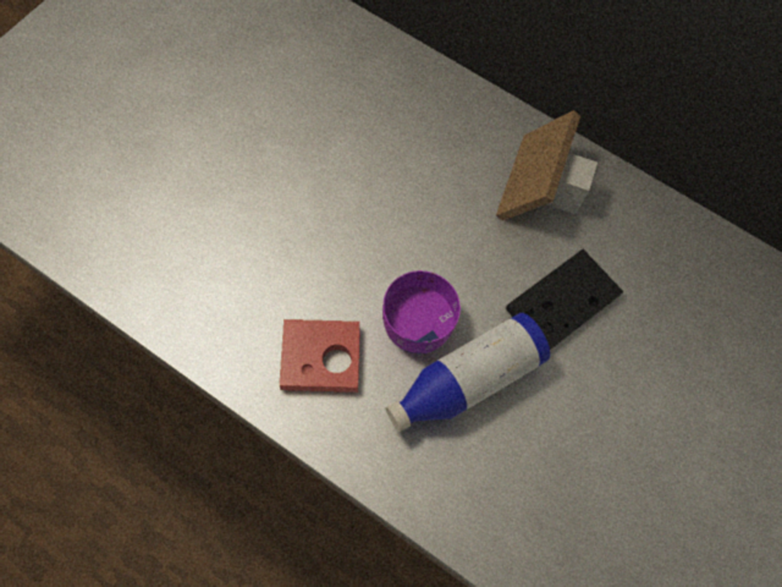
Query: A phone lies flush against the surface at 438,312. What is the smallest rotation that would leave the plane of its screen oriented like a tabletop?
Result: about 0 degrees
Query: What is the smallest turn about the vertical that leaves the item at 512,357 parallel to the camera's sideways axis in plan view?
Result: about 31 degrees
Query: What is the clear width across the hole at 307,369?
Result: about 0.013 m
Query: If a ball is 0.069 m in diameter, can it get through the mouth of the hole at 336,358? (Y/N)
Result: N
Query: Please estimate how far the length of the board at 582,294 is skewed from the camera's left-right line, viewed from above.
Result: about 38 degrees
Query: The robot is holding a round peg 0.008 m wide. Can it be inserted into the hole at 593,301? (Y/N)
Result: Y
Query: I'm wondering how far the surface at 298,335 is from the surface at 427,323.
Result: about 0.148 m
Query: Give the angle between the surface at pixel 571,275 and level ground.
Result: about 0 degrees
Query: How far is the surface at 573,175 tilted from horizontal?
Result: about 0 degrees
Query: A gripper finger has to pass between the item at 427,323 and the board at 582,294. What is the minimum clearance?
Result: about 0.063 m
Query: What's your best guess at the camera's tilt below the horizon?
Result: about 67 degrees
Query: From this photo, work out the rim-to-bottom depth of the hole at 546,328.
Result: about 0.004 m
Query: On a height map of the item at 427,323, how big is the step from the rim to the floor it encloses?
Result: about 0.039 m
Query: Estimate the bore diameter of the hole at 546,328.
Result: about 0.015 m
